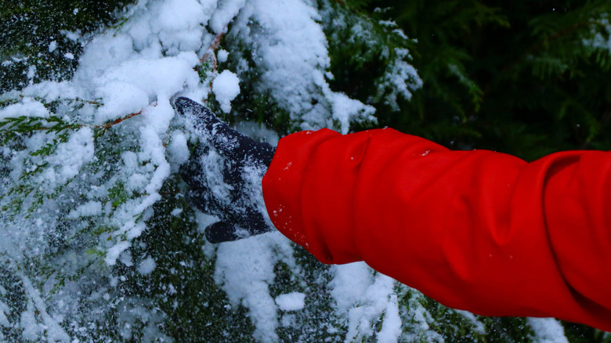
Along the camera's viewing axis, the black glove is 0.543 m out.
The distance from the camera to the brown twig @ (118, 120) is 0.525 m.
The depth of the point at (555, 33) is 0.783 m.
